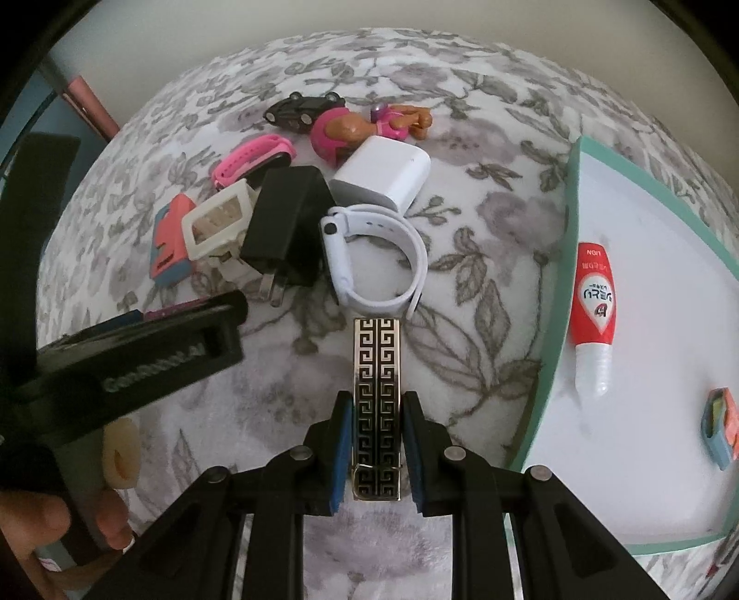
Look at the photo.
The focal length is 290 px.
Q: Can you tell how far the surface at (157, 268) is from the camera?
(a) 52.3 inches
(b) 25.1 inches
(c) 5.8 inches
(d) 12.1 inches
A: (c) 5.8 inches
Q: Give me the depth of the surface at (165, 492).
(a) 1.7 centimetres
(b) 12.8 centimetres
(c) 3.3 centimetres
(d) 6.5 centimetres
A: (b) 12.8 centimetres
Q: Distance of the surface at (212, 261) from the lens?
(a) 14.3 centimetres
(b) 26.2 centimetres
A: (a) 14.3 centimetres
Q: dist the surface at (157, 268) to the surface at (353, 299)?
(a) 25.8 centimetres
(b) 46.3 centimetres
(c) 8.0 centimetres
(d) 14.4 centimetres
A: (d) 14.4 centimetres
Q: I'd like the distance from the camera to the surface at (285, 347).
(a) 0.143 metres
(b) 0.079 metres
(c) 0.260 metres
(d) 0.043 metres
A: (a) 0.143 metres
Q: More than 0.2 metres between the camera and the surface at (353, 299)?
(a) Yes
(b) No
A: (b) No
